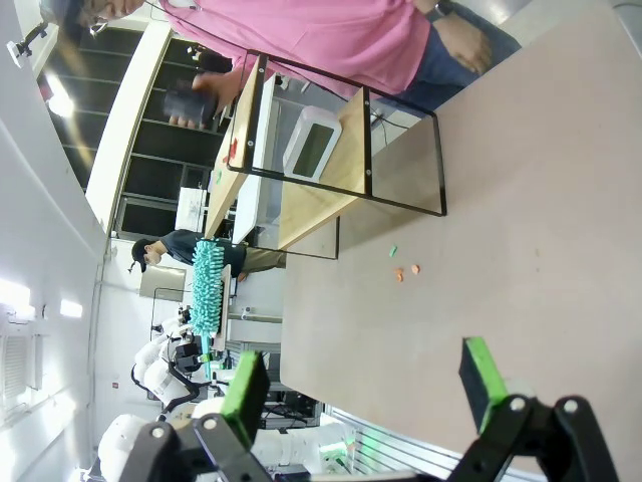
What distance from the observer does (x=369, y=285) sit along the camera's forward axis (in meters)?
0.76

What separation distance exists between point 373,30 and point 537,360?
597 mm

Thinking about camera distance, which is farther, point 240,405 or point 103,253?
point 103,253

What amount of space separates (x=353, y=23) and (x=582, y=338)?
0.60 m

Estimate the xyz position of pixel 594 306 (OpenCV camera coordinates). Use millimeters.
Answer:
(290, 63, 315)

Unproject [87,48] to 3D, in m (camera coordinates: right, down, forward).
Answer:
(-3.743, -3.129, 4.216)

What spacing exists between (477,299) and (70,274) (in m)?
4.10

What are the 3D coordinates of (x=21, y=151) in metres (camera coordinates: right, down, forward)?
(-2.172, -0.692, 1.871)

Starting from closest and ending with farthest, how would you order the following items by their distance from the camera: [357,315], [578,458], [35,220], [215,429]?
[578,458], [215,429], [357,315], [35,220]

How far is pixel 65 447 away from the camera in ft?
9.06

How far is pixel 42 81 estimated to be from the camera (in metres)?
3.87

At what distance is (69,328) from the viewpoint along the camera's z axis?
3.27m

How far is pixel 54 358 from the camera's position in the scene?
9.231 feet

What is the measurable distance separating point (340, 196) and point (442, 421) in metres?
0.40

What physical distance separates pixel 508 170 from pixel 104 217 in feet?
16.25

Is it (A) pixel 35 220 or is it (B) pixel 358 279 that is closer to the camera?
(B) pixel 358 279

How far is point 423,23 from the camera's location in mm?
581

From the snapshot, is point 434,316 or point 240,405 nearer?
point 240,405

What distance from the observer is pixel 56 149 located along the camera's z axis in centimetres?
246.3

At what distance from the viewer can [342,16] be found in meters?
0.55

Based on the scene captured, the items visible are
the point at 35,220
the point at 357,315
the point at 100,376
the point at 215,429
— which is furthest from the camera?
the point at 100,376

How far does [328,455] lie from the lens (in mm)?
1073

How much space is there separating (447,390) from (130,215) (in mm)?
4910
